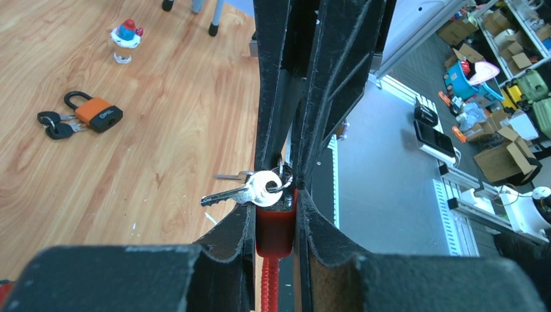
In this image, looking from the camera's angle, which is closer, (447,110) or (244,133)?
(244,133)

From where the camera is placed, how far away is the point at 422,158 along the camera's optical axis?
0.80m

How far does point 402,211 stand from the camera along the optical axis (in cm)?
65.1

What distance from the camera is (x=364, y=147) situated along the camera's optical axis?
69.4 cm

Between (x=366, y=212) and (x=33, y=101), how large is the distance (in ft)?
1.94

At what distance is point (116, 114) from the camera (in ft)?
1.34

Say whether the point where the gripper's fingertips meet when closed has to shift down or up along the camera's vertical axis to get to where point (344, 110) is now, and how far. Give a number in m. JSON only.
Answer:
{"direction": "up", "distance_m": 0.044}

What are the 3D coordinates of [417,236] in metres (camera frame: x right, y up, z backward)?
(0.312, -0.178, -0.636)

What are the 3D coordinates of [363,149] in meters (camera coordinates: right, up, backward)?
(0.202, 0.021, -0.686)

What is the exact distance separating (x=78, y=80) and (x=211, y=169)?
24.2 cm

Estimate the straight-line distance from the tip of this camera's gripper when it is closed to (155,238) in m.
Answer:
0.30

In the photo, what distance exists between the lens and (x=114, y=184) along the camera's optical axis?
38.2cm

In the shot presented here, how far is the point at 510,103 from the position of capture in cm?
348.8

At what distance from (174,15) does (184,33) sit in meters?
0.05

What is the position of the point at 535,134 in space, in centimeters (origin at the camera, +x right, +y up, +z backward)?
(276.0, 26.4, -300.5)

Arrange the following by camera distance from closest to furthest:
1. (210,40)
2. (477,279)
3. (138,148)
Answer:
(477,279)
(138,148)
(210,40)

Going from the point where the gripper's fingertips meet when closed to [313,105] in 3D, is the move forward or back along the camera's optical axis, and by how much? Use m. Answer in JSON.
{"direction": "back", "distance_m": 0.037}

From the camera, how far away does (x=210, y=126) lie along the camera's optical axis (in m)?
0.50

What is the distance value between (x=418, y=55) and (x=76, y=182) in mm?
3925

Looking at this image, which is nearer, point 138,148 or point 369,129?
point 138,148

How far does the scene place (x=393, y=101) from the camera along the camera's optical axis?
875mm

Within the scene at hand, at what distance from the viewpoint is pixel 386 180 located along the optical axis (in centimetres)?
67.6

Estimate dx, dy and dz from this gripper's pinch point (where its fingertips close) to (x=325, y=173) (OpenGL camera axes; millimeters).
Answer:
(94, -13, -435)

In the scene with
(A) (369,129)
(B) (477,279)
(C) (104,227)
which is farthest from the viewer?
(A) (369,129)

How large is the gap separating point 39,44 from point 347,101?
502mm

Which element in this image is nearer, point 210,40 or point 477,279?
point 477,279

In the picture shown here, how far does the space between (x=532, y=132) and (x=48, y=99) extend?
13.210 ft
